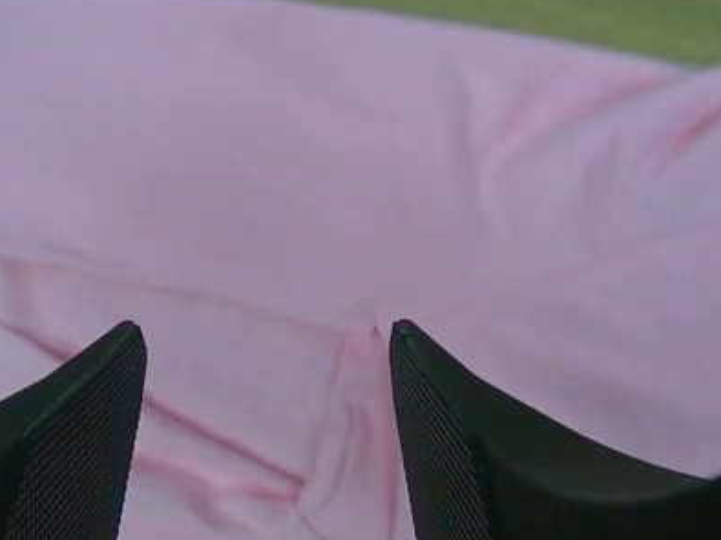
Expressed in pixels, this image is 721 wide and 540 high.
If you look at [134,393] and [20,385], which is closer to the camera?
[134,393]

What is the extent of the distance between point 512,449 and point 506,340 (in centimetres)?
16.8

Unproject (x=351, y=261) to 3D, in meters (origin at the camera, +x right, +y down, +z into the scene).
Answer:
(-0.004, -0.003, 0.255)

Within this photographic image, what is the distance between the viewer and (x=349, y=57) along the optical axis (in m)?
0.254

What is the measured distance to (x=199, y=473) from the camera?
10.45 inches

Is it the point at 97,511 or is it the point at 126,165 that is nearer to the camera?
the point at 97,511

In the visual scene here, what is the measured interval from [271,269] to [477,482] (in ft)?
0.605

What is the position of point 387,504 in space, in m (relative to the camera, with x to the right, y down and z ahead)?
(0.009, 0.083, 0.258)

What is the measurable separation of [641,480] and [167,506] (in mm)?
233

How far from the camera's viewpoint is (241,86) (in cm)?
26.0

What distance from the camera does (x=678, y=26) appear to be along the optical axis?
0.241m

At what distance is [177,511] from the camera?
0.269 m

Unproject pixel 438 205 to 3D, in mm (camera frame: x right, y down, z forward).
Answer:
(26, -22, 250)

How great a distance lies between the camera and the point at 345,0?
25.7cm

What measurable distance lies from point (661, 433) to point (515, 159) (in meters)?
0.102

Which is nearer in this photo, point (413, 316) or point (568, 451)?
point (568, 451)

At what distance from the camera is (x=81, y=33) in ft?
0.891

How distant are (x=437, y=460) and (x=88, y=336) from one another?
0.206m

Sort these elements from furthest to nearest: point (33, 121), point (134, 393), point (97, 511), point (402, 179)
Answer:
1. point (33, 121)
2. point (402, 179)
3. point (134, 393)
4. point (97, 511)

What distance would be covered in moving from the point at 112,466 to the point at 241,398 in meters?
0.142

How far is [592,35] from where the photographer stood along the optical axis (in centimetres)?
24.5

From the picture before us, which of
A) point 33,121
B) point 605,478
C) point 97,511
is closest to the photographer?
point 605,478

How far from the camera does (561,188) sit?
244 mm
